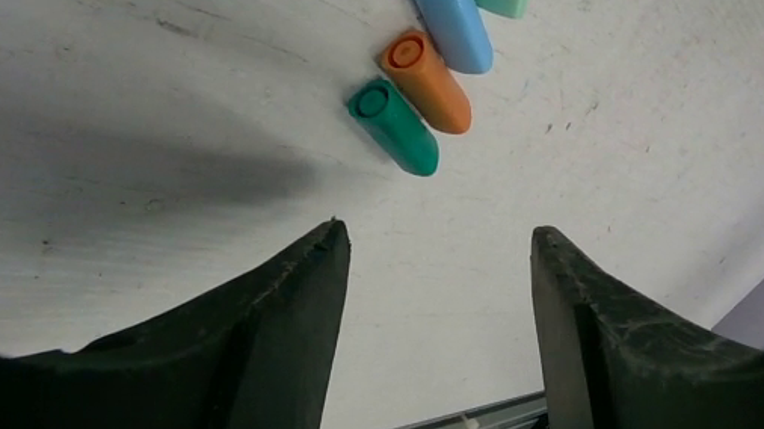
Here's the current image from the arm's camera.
(1) does the green cap at <376, 104> fall within 0.6 inches of gripper tips
Solution: nope
